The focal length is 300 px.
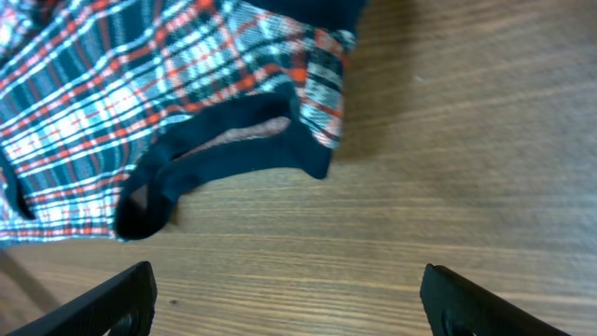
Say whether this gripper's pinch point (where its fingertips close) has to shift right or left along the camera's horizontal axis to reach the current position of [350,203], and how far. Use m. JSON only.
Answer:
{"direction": "right", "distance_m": 0.029}

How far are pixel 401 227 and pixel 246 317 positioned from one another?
0.515 feet

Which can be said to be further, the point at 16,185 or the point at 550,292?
the point at 16,185

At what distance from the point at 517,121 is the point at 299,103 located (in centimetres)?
8.5

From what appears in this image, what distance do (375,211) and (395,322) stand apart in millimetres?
75

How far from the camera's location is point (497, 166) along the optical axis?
0.411 feet

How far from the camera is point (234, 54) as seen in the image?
0.470 ft

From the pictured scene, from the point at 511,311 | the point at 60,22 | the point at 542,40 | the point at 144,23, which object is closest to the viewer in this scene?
the point at 511,311

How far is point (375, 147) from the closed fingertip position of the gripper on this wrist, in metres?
0.077

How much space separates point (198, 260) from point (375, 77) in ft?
0.637

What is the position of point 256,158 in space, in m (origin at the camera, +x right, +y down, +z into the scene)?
(-0.022, -0.005, 0.172)

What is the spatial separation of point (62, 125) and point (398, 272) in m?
0.282

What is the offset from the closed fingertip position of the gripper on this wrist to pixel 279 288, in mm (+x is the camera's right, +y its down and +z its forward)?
(-11, 51, 117)

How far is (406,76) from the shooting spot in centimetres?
12.8

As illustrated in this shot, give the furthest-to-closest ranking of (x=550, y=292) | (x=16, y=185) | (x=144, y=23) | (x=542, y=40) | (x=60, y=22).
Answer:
(x=16, y=185) → (x=60, y=22) → (x=144, y=23) → (x=550, y=292) → (x=542, y=40)

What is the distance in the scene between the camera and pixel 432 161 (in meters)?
0.136

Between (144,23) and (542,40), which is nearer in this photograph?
(542,40)

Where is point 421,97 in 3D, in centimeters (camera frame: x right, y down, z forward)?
(5.3, -3.0, 12.8)

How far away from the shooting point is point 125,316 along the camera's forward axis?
0.253 ft

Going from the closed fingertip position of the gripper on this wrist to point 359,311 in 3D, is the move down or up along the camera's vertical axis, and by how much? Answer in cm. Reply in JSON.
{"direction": "down", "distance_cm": 5.5}

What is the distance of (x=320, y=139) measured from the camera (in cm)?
11.9

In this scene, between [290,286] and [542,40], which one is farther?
[290,286]

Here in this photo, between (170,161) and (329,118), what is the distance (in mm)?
131

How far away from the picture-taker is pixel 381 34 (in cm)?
12.6

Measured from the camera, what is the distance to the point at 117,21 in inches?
6.80

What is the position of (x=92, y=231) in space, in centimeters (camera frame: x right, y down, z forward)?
(-18.5, 5.9, 27.4)

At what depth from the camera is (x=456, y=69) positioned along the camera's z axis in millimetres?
119
